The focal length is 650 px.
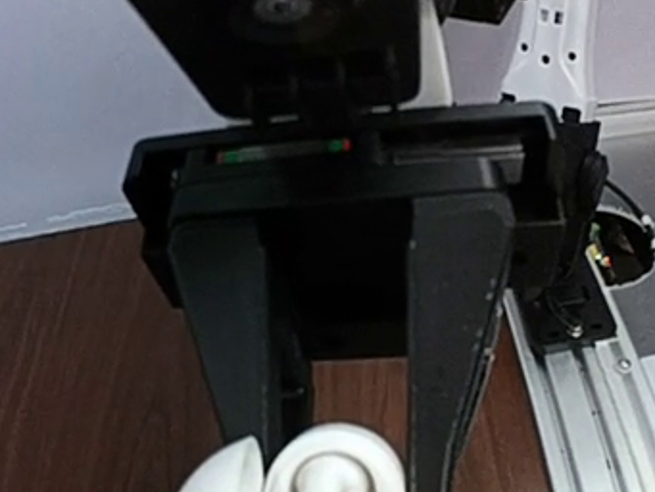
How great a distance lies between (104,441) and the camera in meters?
0.465

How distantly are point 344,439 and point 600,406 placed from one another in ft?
1.255

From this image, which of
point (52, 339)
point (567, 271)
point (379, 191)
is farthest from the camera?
point (52, 339)

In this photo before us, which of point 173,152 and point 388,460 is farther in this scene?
point 173,152

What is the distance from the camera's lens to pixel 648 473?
377 mm

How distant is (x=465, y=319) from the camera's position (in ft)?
0.378

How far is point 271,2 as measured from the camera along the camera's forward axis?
0.074 metres

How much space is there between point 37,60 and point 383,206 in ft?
1.968

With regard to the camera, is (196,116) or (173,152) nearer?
(173,152)

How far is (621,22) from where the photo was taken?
608 mm

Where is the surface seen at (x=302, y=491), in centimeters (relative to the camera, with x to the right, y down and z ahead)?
(-0.3, 3.9, 9.8)

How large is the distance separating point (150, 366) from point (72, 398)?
0.241 feet

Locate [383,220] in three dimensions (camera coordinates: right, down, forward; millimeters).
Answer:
(11, -5, 131)

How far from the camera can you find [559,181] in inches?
5.60

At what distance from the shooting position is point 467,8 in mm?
220

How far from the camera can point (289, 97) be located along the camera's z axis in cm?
9.7

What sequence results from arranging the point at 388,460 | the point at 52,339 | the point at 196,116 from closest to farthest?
1. the point at 388,460
2. the point at 52,339
3. the point at 196,116

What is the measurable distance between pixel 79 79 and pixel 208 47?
0.614 metres

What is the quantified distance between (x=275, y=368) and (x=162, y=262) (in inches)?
1.83

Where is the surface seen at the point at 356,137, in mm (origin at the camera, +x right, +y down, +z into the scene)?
(6, -23, 135)

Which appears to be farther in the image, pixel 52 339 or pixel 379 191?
pixel 52 339

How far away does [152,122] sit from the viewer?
66.6cm

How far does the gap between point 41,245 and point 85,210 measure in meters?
0.066
